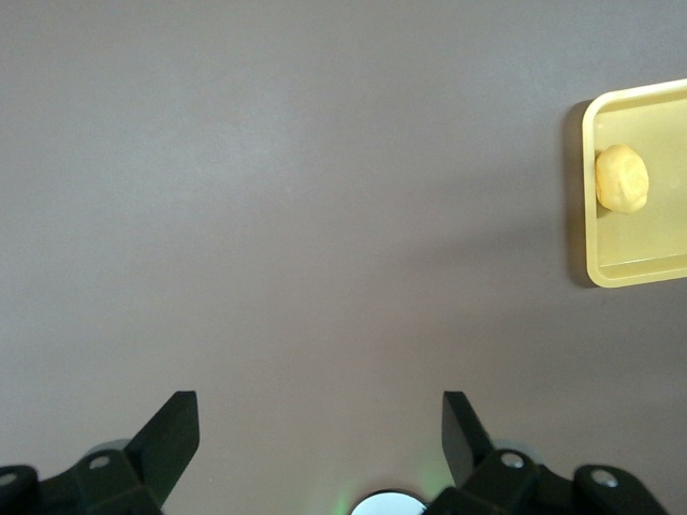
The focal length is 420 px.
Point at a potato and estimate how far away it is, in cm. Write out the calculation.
Position in the image: (620, 177)
Endpoints: (622, 145), (622, 212)
Span in pixels = 212 − 145 = 67 px
Real span ≈ 8.7 cm
Depth = focal length × real span ÷ span in pixels = 420 × 8.7 ÷ 67 = 54.5 cm
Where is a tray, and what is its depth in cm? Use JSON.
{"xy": [643, 255], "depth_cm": 58.7}
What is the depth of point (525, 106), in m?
0.55
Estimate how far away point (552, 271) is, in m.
0.60
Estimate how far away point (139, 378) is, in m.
0.67
